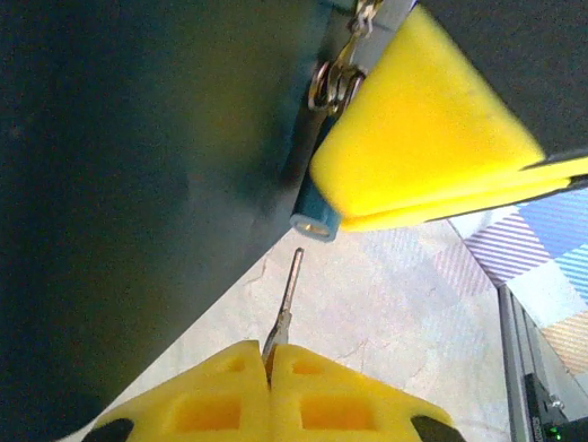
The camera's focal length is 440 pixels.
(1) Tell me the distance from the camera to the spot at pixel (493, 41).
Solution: Around 3.0 in.
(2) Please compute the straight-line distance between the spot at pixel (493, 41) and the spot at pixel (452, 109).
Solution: Around 0.5 in.
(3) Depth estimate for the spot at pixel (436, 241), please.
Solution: 20.7 in, roughly.
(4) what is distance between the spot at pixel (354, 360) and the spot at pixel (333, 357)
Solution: roughly 0.8 in
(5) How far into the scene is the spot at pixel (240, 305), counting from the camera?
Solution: It's roughly 8.1 in from the lens.
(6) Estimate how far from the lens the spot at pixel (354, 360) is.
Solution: About 10.1 in from the camera.
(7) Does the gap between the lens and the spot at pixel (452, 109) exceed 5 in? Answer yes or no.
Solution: no
